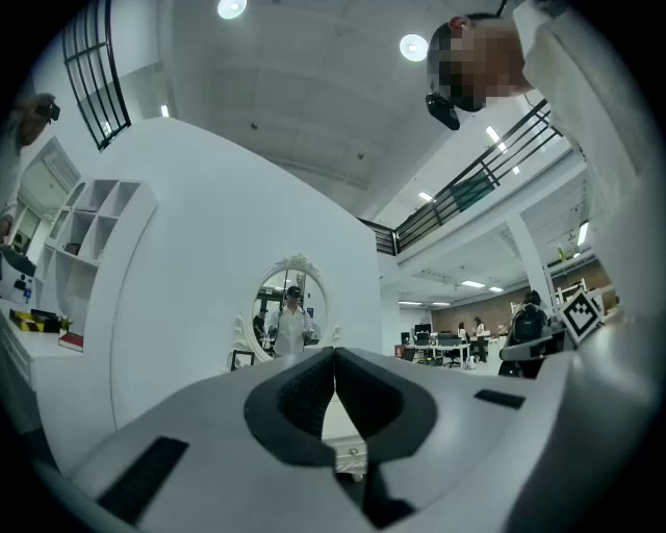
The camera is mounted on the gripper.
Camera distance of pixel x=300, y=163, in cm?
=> around 457.8 cm
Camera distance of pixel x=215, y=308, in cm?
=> around 79.9 cm
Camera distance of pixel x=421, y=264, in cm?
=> around 312.9 cm
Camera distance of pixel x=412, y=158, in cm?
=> around 382.2 cm
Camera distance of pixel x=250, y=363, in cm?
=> around 71.2 cm
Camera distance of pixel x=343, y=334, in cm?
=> around 102.4 cm
